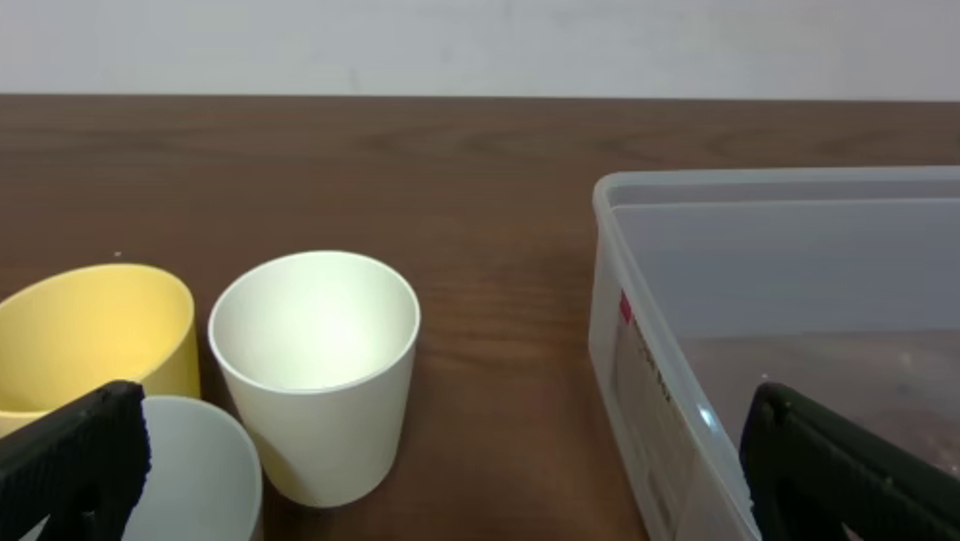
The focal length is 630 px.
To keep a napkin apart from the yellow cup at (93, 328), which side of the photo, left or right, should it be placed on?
right
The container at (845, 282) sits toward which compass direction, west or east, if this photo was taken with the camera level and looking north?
east
